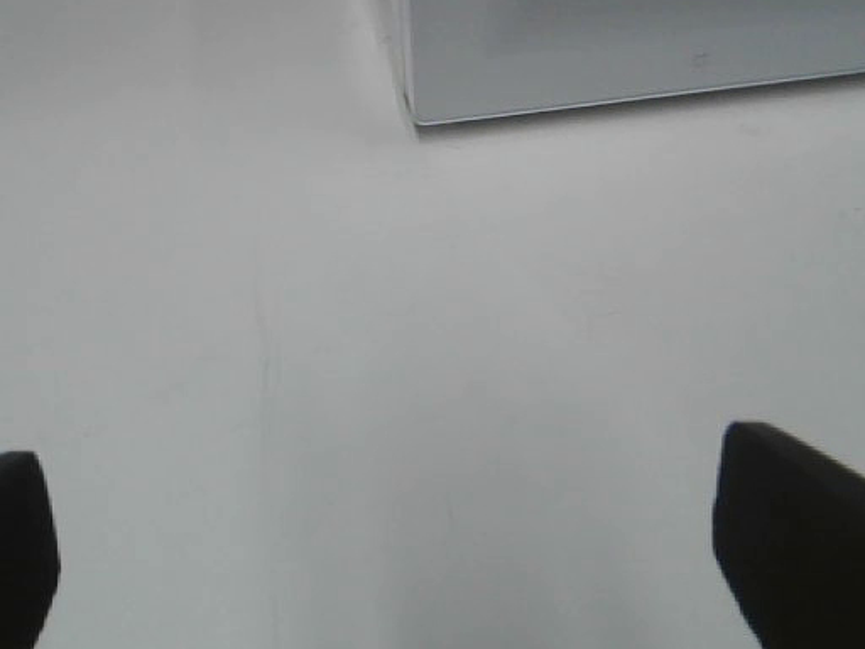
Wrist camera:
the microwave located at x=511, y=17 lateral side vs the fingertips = right
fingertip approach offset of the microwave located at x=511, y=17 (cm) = 37.6
